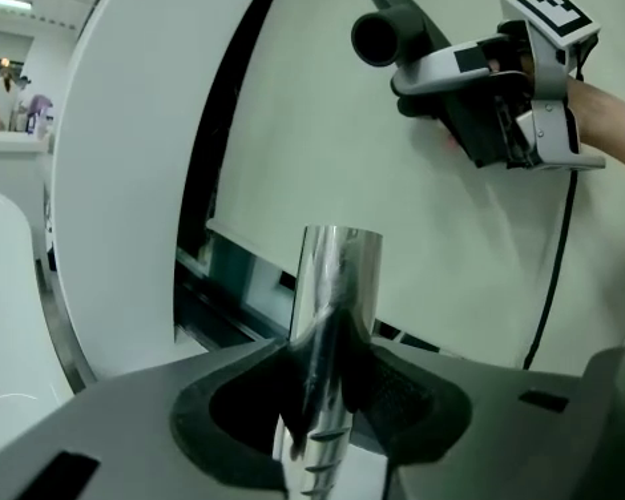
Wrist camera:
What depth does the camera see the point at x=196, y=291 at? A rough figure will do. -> 57 cm.
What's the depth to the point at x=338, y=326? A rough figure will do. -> 7 cm.
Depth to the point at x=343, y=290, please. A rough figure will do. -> About 7 cm.
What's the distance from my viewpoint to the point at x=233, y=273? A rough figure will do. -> Looks like 58 cm.
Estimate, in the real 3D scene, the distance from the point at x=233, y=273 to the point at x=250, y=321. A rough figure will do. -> They're about 15 cm apart.
